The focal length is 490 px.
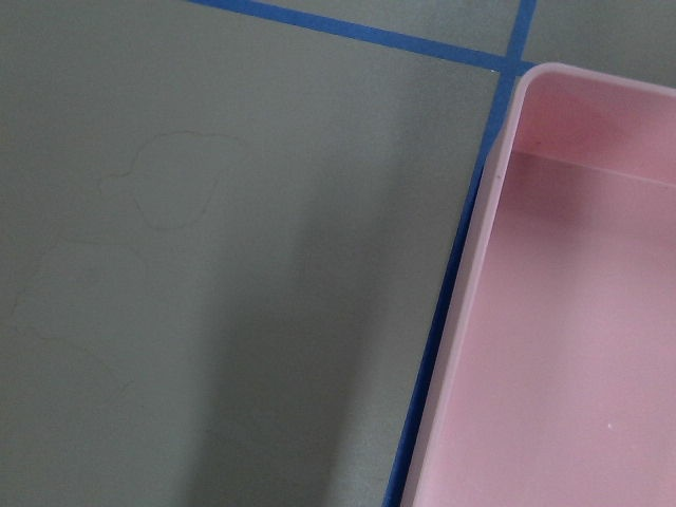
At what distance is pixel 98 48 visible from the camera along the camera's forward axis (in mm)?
342

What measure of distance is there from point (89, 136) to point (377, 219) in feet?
0.686

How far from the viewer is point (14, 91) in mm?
347

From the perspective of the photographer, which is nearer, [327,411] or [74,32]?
[327,411]

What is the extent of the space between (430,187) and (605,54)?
13.9 centimetres

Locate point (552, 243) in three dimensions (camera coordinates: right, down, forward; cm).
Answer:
(13.4, -0.5, 30.6)

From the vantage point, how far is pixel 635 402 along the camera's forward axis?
0.299m

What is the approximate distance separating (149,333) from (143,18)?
0.218 meters

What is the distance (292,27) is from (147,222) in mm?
165

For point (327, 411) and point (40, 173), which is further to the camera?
point (40, 173)

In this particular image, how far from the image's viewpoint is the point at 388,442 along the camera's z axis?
0.314m

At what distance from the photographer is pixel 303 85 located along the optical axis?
0.328 metres

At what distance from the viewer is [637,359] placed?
0.299 metres

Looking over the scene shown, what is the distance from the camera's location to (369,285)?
319 millimetres

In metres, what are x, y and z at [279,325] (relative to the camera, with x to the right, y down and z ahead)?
(-0.040, 0.049, 0.324)

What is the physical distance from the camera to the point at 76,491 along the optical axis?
0.333 meters

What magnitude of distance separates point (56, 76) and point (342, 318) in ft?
0.866

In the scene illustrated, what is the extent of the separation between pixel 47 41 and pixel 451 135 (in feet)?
0.958

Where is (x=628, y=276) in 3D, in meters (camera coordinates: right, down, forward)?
(0.179, 0.015, 0.301)

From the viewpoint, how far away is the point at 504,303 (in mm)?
308

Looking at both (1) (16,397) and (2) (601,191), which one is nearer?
(2) (601,191)
